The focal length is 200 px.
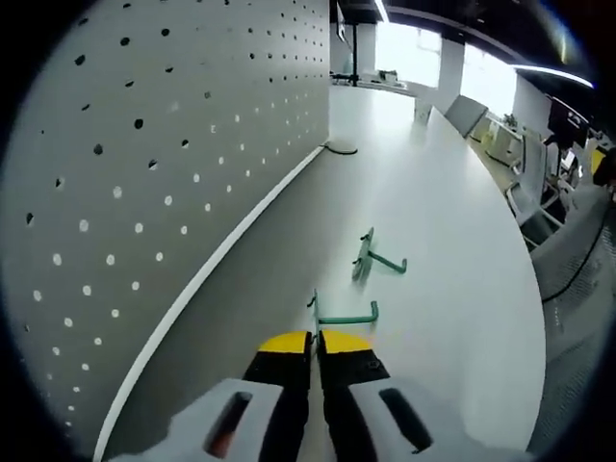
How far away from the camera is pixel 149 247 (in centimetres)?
9.4

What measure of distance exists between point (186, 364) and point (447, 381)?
0.178 meters

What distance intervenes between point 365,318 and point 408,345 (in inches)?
1.46

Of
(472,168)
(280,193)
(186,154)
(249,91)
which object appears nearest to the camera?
(186,154)

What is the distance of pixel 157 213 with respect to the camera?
0.095 metres

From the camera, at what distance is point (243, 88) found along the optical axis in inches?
4.70

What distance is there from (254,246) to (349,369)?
0.434 feet

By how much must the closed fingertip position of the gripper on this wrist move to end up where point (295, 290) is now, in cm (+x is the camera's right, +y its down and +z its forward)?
(-0.9, -1.0, 2.0)

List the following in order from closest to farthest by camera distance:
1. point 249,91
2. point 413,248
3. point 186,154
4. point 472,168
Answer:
point 186,154, point 249,91, point 413,248, point 472,168

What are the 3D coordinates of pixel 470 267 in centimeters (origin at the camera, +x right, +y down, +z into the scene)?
(15.3, 3.1, 15.1)

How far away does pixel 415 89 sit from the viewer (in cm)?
363.6

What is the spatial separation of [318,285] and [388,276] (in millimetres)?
56

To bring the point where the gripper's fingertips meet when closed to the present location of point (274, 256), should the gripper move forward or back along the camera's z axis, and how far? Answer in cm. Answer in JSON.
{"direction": "forward", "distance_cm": 4.2}

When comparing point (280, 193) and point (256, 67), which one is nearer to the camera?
point (256, 67)

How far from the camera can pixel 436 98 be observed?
3.587 metres

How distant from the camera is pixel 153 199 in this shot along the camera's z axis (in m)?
0.089

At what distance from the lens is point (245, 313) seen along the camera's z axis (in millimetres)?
131

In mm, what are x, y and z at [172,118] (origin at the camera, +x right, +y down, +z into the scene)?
(-78, -65, 81)

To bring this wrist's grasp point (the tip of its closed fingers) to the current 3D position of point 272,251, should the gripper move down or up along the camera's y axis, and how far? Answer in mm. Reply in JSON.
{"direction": "up", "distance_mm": 36}

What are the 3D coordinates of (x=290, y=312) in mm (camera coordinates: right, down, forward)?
(-14, 53, 132)

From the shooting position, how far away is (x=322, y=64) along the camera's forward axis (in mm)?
215

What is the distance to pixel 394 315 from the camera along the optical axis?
0.419 ft

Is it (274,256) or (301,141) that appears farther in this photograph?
(301,141)

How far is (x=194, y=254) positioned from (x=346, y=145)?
29.6 centimetres

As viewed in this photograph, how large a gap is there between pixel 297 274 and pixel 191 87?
15.1 cm

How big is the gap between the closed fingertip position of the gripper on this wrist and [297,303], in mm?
14

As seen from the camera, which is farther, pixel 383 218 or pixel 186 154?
pixel 383 218
